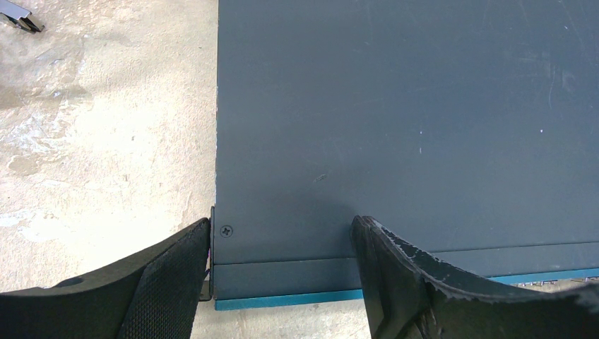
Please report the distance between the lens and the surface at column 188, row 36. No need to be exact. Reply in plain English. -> The camera is 193 mm from the surface at column 188, row 36.
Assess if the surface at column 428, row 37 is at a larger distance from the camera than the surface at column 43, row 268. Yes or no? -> Yes.
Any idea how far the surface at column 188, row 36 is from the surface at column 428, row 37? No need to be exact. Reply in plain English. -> Estimated: 150 mm.
